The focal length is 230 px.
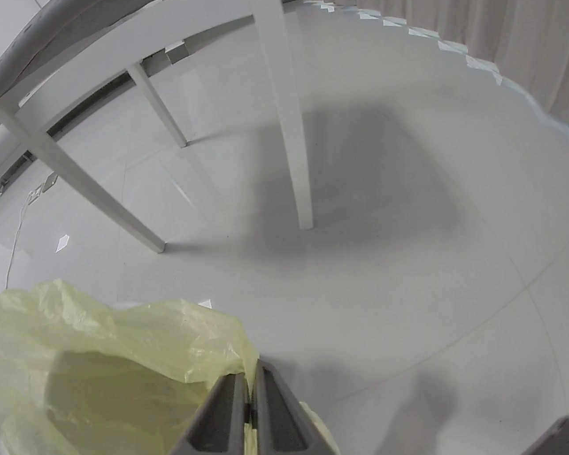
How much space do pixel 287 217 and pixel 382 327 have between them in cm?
26.4

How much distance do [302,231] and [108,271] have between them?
1.612 ft

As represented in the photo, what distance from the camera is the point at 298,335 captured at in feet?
1.135

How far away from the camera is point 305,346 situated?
1.102 feet

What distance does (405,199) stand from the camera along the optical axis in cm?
44.0

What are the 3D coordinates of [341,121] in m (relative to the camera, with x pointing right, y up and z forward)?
(0.157, 0.282, 0.591)

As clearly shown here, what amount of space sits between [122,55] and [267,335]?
1.352 ft

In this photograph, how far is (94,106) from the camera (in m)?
1.293

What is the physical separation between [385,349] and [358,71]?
85.6cm

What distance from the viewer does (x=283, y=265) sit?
412 mm

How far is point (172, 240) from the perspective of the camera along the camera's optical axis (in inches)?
19.02

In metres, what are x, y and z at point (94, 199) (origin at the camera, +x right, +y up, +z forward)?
(-0.309, 0.052, 0.299)

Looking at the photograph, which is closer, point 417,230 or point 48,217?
point 417,230

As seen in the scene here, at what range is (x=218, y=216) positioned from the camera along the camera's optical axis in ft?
1.627

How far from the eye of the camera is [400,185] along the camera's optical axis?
0.459m

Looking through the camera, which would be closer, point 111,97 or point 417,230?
point 417,230

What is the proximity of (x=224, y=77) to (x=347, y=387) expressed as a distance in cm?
113.5

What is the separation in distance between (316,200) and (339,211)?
5.4 cm

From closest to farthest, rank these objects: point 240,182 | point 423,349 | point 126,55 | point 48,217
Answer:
1. point 126,55
2. point 423,349
3. point 240,182
4. point 48,217

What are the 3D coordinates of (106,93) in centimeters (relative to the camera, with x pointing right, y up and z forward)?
(-126.8, 104.0, 125.2)

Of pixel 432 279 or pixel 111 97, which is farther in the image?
pixel 111 97

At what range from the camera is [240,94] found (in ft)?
2.535

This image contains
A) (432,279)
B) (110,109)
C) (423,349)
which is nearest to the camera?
(423,349)
